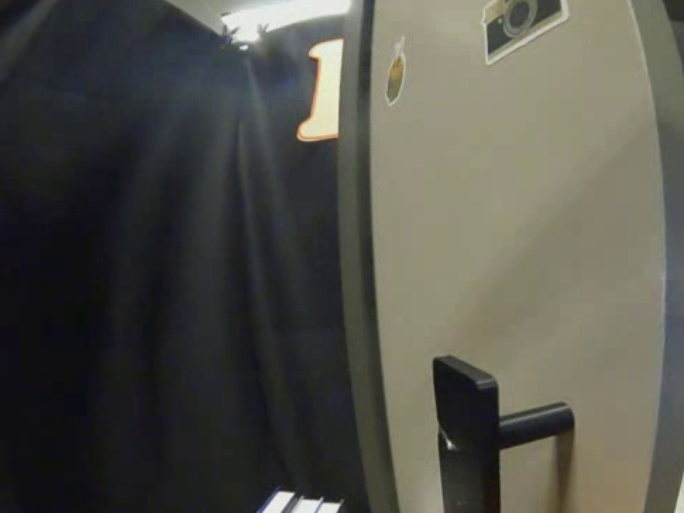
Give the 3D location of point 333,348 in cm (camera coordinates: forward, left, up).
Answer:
(32.2, 0.7, -7.5)

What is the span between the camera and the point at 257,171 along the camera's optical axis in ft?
1.160

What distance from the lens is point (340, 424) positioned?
0.313m

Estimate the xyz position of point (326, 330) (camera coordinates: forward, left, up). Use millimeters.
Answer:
(324, 12, -60)

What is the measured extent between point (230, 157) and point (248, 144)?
1.8 centimetres

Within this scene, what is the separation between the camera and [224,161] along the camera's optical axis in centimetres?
35.6

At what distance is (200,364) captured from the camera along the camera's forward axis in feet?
1.065

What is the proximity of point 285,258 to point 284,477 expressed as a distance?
19.5 cm

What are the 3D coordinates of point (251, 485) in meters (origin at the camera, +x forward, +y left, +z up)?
(0.313, 0.084, -0.198)

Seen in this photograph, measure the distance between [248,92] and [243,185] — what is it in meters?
0.101

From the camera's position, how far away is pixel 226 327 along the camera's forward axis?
0.332m

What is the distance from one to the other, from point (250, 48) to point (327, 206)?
205 mm

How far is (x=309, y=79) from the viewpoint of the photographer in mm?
352

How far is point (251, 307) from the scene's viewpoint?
0.337 meters

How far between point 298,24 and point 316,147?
0.154 metres

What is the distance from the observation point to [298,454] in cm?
31.7

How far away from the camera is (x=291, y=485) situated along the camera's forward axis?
317 millimetres
